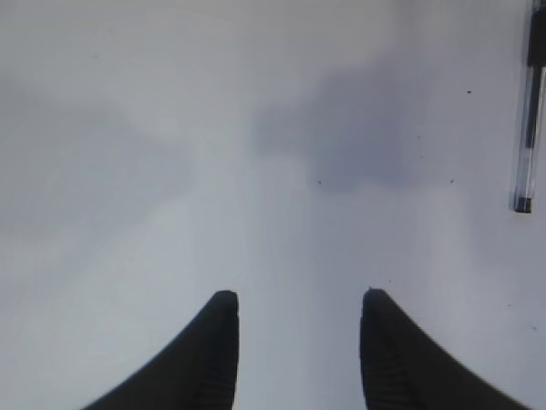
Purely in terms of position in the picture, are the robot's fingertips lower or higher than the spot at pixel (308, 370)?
In the picture, the robot's fingertips appear higher than the spot at pixel (308, 370).
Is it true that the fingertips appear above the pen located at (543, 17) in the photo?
No.
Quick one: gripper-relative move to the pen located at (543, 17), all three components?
Should be 13.8 centimeters right, 7.9 centimeters up and 17.4 centimeters forward.
